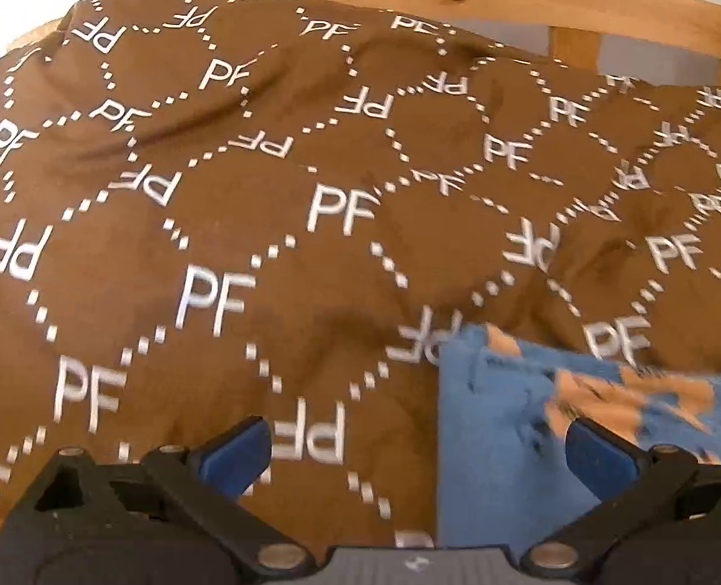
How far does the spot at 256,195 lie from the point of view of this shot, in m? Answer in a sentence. Relative to the camera, the spot at 256,195 sits at a depth of 0.223m.
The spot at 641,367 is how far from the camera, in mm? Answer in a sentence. From where the picture was taken, the spot at 641,367 is about 188mm away.
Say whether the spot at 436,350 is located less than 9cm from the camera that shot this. no
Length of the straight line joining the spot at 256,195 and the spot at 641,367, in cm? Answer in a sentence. Going straight from the spot at 256,195 to the spot at 641,367 covers 20.5cm.
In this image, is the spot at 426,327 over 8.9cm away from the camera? yes
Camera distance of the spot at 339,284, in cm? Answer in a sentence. Seen from the camera, the spot at 339,284 lies at a depth of 20.9cm.
